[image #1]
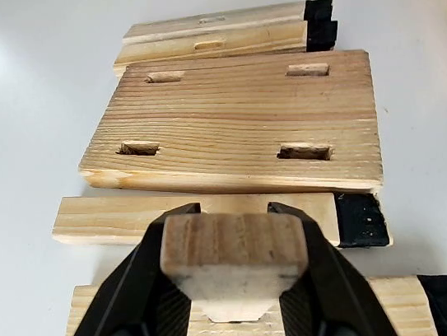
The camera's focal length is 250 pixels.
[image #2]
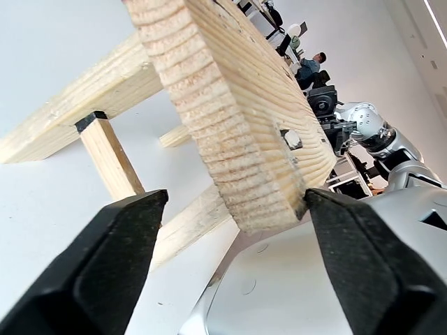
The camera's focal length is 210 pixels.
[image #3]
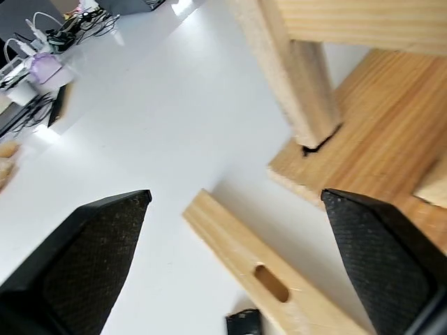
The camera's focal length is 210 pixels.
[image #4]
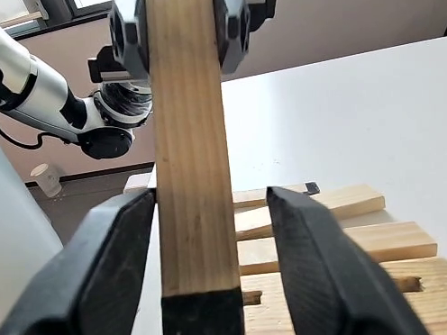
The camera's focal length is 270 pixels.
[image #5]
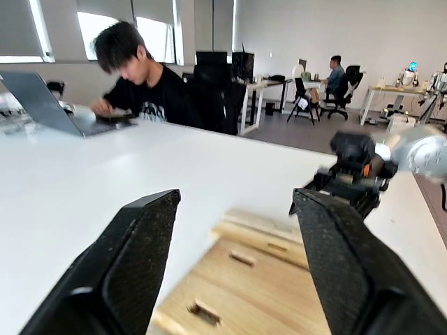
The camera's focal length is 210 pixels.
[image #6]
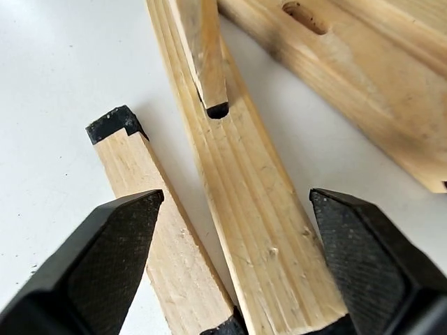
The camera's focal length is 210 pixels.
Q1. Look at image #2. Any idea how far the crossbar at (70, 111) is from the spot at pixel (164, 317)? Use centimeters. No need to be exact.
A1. 25 cm

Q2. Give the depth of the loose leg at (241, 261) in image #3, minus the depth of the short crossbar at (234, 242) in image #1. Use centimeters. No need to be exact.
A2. 11 cm

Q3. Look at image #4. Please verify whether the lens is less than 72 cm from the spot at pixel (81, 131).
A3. yes

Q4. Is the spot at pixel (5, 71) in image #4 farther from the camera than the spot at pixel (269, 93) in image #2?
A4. yes

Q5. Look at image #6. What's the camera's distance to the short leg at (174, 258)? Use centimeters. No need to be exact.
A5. 10 cm

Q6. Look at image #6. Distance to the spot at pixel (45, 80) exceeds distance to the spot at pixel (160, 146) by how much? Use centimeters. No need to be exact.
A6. 3 cm

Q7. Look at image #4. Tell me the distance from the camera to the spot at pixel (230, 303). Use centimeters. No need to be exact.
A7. 9 cm

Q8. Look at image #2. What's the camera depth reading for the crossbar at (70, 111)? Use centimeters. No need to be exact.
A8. 15 cm

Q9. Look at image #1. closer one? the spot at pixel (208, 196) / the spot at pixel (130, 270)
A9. the spot at pixel (130, 270)

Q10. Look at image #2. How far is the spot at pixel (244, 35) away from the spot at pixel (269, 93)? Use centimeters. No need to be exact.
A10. 4 cm

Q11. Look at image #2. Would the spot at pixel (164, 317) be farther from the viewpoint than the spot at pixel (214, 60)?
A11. yes

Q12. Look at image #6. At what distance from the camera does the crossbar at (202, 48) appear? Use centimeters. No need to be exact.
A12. 9 cm

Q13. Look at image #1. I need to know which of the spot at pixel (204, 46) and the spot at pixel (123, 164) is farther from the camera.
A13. the spot at pixel (204, 46)

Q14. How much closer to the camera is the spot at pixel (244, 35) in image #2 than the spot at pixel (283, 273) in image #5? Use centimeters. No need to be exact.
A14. 14 cm

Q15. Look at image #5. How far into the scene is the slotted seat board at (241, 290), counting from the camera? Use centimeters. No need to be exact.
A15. 25 cm

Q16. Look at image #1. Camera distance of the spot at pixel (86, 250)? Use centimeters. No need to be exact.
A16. 19 cm

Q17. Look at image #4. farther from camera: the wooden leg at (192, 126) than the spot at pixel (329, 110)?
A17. no

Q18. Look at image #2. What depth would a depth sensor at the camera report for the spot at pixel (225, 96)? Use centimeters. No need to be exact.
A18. 8 cm

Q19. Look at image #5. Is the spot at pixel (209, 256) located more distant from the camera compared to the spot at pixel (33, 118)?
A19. no

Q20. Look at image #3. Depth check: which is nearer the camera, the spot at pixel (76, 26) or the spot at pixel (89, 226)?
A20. the spot at pixel (89, 226)

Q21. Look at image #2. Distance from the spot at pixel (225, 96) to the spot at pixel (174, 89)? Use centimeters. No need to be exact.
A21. 2 cm

